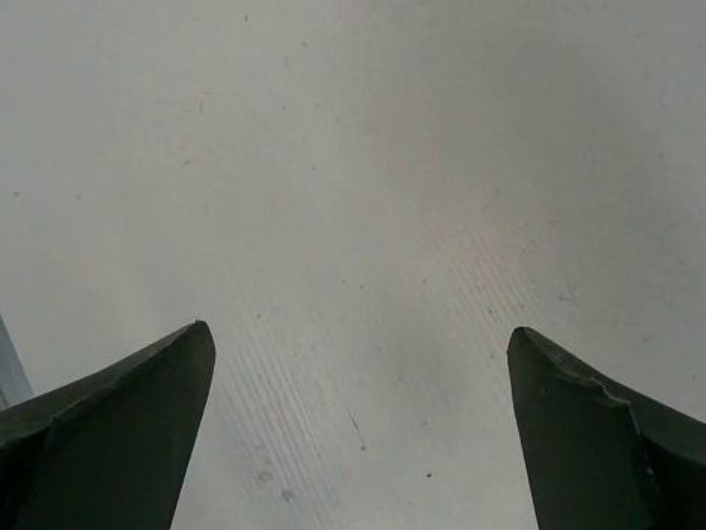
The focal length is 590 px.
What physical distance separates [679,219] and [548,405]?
23.6 centimetres

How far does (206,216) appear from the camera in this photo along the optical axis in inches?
13.08

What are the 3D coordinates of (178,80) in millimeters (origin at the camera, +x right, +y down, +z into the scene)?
(-99, -105, 342)

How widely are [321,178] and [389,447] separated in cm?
14.9

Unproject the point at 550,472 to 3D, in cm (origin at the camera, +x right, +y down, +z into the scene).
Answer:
(3.9, 4.0, 11.2)

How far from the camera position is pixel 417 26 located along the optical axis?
32.8cm

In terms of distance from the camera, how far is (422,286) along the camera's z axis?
314 millimetres

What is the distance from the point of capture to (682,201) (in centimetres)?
30.1

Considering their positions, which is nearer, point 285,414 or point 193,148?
point 285,414

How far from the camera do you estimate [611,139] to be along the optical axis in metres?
0.31

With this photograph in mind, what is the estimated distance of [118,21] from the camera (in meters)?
0.35

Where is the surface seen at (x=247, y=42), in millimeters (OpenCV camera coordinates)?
(-59, -126, 339)

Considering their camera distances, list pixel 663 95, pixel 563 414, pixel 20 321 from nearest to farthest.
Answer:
1. pixel 563 414
2. pixel 663 95
3. pixel 20 321

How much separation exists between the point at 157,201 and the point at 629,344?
26.8cm

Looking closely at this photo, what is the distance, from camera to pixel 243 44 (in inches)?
13.35

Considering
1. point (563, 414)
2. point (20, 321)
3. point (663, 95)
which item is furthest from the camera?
point (20, 321)

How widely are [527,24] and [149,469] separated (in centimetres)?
30.0

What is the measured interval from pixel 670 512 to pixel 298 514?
0.900 ft

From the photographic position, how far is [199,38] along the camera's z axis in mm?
343

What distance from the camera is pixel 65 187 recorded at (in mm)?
344

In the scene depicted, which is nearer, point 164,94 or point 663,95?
point 663,95

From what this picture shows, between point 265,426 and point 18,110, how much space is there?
0.23m
